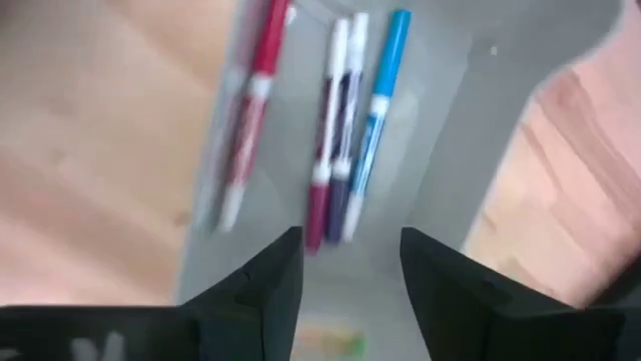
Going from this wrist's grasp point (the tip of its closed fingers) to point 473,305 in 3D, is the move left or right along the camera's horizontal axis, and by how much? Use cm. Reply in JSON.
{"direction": "right", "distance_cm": 1.9}

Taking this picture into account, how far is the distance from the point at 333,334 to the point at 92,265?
16.5cm

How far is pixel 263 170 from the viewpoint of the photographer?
194 millimetres

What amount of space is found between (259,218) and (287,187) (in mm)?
26

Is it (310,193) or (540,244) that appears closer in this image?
(310,193)

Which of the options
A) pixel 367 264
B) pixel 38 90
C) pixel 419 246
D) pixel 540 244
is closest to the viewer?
pixel 419 246

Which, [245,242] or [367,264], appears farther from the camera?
[367,264]

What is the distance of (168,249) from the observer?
19.7 centimetres

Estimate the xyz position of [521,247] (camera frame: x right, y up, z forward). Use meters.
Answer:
(0.156, -0.050, 0.251)

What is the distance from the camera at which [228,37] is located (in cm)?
16.9

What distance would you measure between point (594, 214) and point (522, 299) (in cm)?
26.4

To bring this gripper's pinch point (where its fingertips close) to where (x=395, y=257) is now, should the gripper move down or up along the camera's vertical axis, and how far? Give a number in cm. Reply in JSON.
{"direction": "down", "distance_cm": 3.3}

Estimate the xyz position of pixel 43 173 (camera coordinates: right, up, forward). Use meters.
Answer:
(-0.149, 0.005, 0.172)

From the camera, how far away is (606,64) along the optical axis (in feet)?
0.712

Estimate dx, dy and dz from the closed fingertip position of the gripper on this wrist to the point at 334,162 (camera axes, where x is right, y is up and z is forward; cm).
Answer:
(-0.3, 3.0, 8.7)

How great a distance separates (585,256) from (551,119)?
129mm

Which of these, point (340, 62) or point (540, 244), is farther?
point (540, 244)

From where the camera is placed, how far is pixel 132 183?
7.15 inches

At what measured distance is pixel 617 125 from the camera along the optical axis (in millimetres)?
234

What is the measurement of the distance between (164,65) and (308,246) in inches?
5.17

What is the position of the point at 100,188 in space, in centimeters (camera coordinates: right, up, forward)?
(-12.3, -0.3, 17.9)

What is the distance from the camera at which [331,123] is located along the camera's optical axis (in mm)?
187

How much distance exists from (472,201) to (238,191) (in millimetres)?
131

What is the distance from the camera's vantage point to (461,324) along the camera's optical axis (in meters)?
0.069

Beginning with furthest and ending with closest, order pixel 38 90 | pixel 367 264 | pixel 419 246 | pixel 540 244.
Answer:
1. pixel 540 244
2. pixel 367 264
3. pixel 38 90
4. pixel 419 246

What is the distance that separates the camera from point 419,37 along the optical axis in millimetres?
188

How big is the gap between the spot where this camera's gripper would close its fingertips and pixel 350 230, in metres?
0.104
